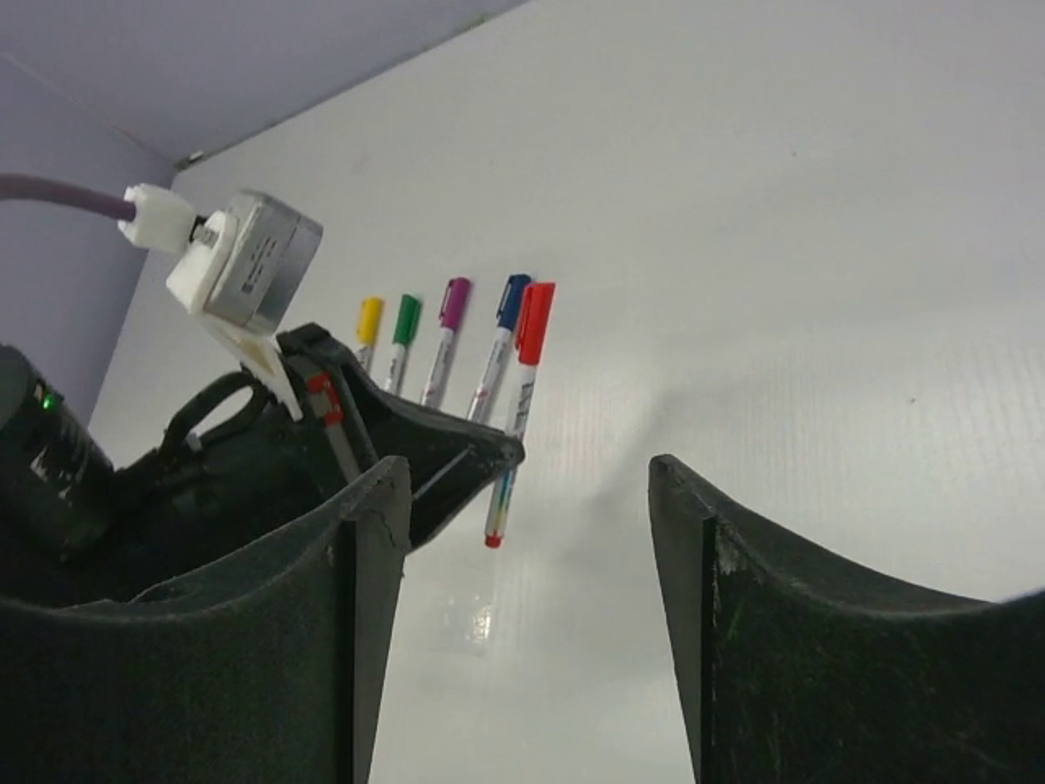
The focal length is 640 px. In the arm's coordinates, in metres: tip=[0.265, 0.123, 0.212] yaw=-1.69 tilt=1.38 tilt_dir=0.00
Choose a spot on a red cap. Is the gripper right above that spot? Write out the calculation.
Red cap: pixel (539, 294)
Spot straight below the gripper: (755, 589)
Gap right in the image: about -0.060 m
Gap up in the image: about 0.135 m
Image right, in the arm's axes = (cos(yaw), sin(yaw)) = (cos(-1.69), sin(-1.69)) = (-0.119, -0.993)
Image up, in the arm's axes = (-sin(yaw), cos(yaw)) = (0.993, -0.119)
Move = gap right * image right + gap up * image up = -0.060 * (-0.119, -0.993) + 0.135 * (0.993, -0.119) = (0.141, 0.044) m
Target = tip + move = (0.265, 0.123) + (0.141, 0.044) = (0.406, 0.167) m
Distance to move = sqrt(0.141^2 + 0.044^2) = 0.148 m
Lined up (within 0.02 m)? 0.148 >= 0.02, so no
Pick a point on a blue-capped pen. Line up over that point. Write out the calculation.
Blue-capped pen: pixel (502, 342)
Spot straight below the gripper: (755, 589)
Gap right in the image: about -0.138 m
Gap up in the image: about 0.173 m
Image right, in the arm's axes = (cos(yaw), sin(yaw)) = (cos(-1.69), sin(-1.69)) = (-0.119, -0.993)
Image up, in the arm's axes = (-sin(yaw), cos(yaw)) = (0.993, -0.119)
Move = gap right * image right + gap up * image up = -0.138 * (-0.119, -0.993) + 0.173 * (0.993, -0.119) = (0.188, 0.116) m
Target = tip + move = (0.265, 0.123) + (0.188, 0.116) = (0.453, 0.239) m
Distance to move = sqrt(0.188^2 + 0.116^2) = 0.221 m
Already lined up (within 0.02 m)? 0.221 >= 0.02, so no
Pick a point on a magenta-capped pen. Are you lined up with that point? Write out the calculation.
Magenta-capped pen: pixel (454, 301)
Spot straight below the gripper: (755, 589)
Gap right in the image: about -0.176 m
Gap up in the image: about 0.218 m
Image right, in the arm's axes = (cos(yaw), sin(yaw)) = (cos(-1.69), sin(-1.69)) = (-0.119, -0.993)
Image up, in the arm's axes = (-sin(yaw), cos(yaw)) = (0.993, -0.119)
Move = gap right * image right + gap up * image up = -0.176 * (-0.119, -0.993) + 0.218 * (0.993, -0.119) = (0.237, 0.149) m
Target = tip + move = (0.265, 0.123) + (0.237, 0.149) = (0.502, 0.272) m
Distance to move = sqrt(0.237^2 + 0.149^2) = 0.280 m
Lined up (within 0.02 m)? 0.280 >= 0.02, so no
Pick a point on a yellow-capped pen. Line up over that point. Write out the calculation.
Yellow-capped pen: pixel (371, 306)
Spot straight below the gripper: (755, 589)
Gap right in the image: about -0.260 m
Gap up in the image: about 0.242 m
Image right, in the arm's axes = (cos(yaw), sin(yaw)) = (cos(-1.69), sin(-1.69)) = (-0.119, -0.993)
Image up, in the arm's axes = (-sin(yaw), cos(yaw)) = (0.993, -0.119)
Move = gap right * image right + gap up * image up = -0.260 * (-0.119, -0.993) + 0.242 * (0.993, -0.119) = (0.271, 0.229) m
Target = tip + move = (0.265, 0.123) + (0.271, 0.229) = (0.536, 0.352) m
Distance to move = sqrt(0.271^2 + 0.229^2) = 0.355 m
Already lined up (within 0.02 m)? 0.355 >= 0.02, so no
